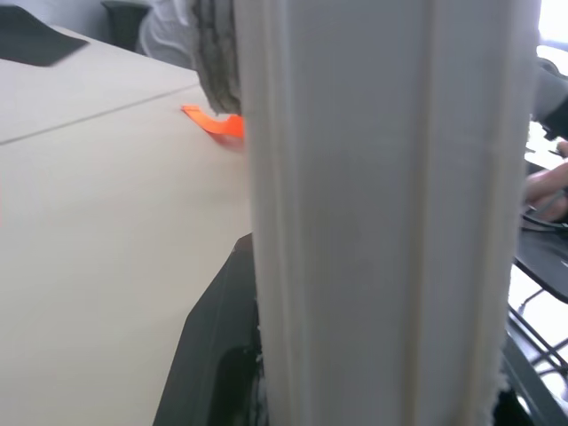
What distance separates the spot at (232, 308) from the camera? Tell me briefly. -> About 2.5 inches.
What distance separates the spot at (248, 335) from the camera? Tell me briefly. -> About 2.4 inches.
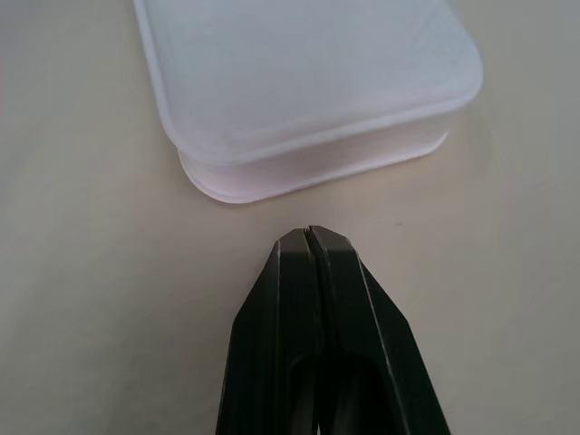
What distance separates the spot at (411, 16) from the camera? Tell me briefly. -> About 4.4 inches.
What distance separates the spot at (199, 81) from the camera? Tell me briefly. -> About 4.1 inches.
